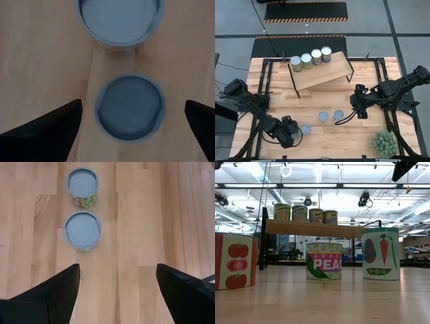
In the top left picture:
How wide does the shadowed short can at <129, 108> measure in centimetres?
Edge to edge, the shadowed short can at <129, 108> spans 6.9 centimetres.
